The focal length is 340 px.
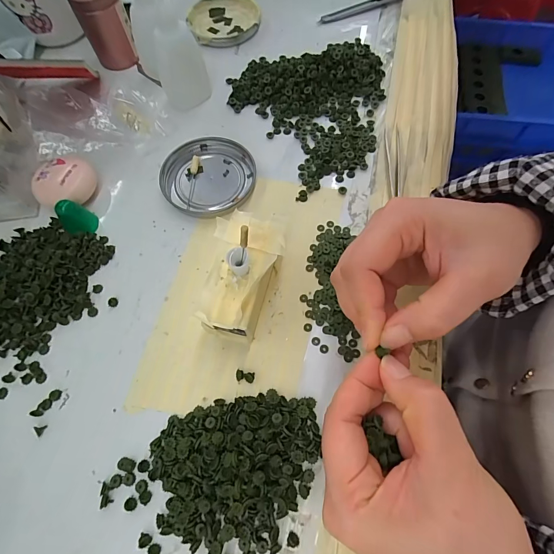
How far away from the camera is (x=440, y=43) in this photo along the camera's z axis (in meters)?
0.345

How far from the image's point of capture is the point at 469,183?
208mm

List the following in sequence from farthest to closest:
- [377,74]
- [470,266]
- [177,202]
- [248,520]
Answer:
1. [377,74]
2. [177,202]
3. [248,520]
4. [470,266]

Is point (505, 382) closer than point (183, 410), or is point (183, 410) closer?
point (183, 410)

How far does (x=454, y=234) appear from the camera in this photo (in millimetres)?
171

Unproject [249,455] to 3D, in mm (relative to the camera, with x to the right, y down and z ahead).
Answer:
(-16, 102, 191)

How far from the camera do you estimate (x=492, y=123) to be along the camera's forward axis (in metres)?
0.749

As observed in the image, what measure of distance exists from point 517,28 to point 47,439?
1290 millimetres

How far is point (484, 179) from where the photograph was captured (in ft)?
0.660

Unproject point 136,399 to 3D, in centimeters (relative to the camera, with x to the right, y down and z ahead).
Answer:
(-9.3, 8.1, 22.1)

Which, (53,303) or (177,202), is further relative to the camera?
(177,202)

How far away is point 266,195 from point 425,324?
0.564 ft

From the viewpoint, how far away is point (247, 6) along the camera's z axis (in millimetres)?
383

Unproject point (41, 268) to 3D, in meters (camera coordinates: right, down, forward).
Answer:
(-0.174, -0.006, 0.247)

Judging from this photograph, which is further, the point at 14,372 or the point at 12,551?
the point at 14,372

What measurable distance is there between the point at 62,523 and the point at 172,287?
15.5 cm

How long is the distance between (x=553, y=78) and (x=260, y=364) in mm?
1165

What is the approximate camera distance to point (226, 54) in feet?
1.175

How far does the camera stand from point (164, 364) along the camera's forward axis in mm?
230

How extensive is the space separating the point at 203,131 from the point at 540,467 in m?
0.347

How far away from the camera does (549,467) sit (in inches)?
6.97

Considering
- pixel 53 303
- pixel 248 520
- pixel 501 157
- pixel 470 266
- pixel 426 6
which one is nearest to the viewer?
pixel 470 266

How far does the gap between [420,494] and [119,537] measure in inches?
6.60
